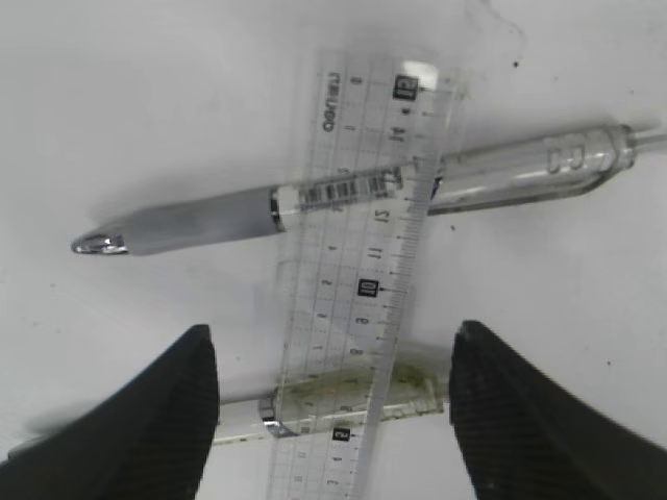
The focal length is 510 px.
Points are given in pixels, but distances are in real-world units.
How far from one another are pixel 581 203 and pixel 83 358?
149mm

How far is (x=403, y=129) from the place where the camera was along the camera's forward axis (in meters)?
0.119

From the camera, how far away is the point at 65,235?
14.0cm

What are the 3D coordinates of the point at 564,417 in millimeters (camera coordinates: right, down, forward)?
(35, 29, 79)

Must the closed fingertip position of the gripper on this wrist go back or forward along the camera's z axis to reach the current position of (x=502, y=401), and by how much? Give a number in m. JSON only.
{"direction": "back", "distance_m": 0.032}

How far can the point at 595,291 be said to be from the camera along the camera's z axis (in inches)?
5.60

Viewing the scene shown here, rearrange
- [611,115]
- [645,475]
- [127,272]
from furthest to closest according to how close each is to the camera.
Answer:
[127,272]
[611,115]
[645,475]

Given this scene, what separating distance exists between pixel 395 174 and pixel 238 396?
8.8 centimetres

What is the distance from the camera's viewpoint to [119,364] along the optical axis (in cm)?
15.8

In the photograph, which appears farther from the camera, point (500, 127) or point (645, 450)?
point (500, 127)

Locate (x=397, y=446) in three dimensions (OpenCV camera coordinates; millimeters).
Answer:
(20, 71, 169)

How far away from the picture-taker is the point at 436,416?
0.533 ft

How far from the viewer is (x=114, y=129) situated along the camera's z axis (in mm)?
127

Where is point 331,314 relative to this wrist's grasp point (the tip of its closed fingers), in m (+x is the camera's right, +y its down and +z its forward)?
(0.000, -0.003, 0.016)

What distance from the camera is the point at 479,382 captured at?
99 mm

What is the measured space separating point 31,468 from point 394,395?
0.102m

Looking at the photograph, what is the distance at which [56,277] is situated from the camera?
0.145 metres

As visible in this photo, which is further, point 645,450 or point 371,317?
point 371,317

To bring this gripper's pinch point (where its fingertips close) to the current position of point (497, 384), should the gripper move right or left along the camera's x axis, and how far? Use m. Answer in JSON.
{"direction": "right", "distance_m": 0.030}

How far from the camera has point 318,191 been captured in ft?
0.410

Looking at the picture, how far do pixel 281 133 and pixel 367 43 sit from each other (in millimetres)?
29

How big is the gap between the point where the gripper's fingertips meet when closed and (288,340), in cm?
2.4

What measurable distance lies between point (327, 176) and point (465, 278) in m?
0.049

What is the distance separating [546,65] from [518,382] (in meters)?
0.073

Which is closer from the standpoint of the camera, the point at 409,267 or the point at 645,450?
the point at 645,450

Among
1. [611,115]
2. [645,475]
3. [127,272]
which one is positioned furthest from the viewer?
[127,272]

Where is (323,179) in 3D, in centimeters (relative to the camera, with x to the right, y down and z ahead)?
(-0.3, -1.3, 12.7)
